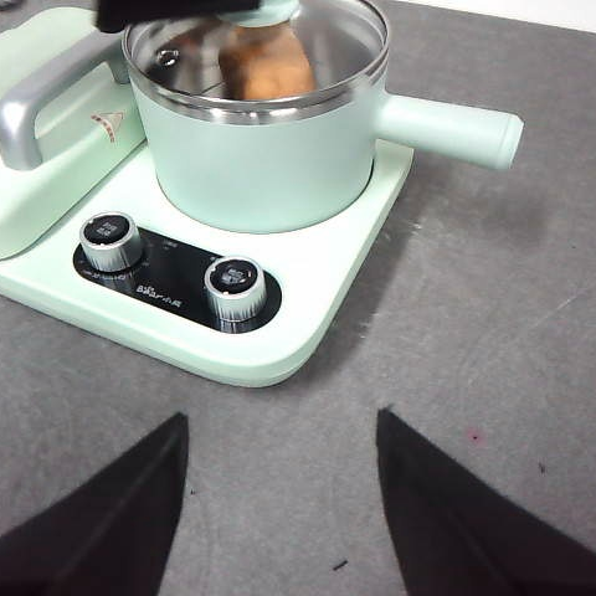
1. Could you work out the 3D offset from the gripper's fingertips to the lid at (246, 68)? Three numbers please, in centimeters, along the camera axes: x right, y down, z forward.
(-2.1, -16.5, 21.1)
